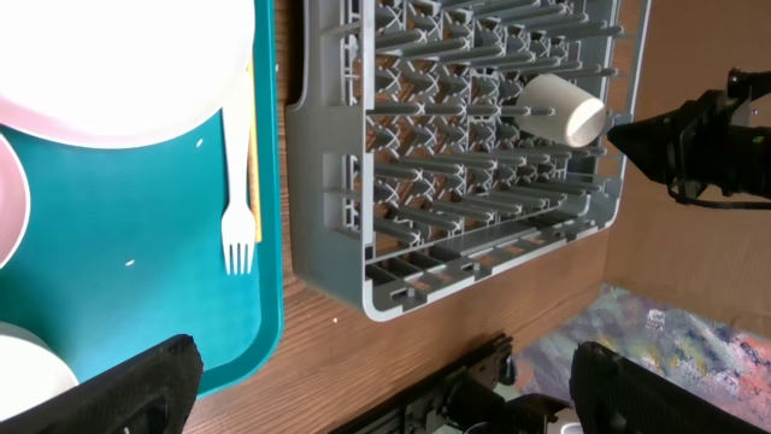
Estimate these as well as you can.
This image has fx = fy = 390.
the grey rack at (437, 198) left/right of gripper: right
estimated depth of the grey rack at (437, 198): 450 millimeters
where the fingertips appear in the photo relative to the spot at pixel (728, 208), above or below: below
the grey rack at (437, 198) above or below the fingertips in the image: above
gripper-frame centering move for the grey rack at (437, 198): 58 millimeters right, then 106 millimeters down
